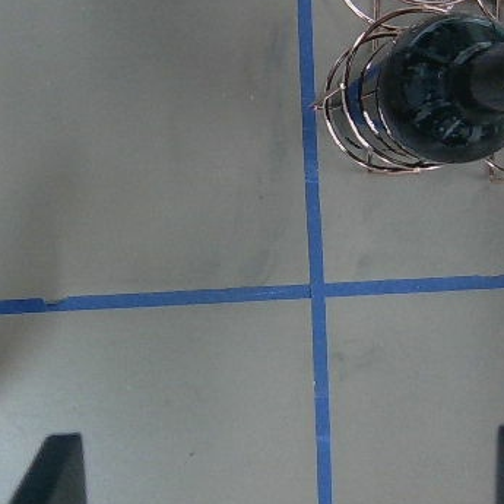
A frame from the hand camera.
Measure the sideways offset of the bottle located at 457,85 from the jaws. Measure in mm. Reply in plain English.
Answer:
81 mm right, approximately.
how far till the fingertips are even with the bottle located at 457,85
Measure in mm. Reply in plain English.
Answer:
The bottle located at 457,85: 133 mm.
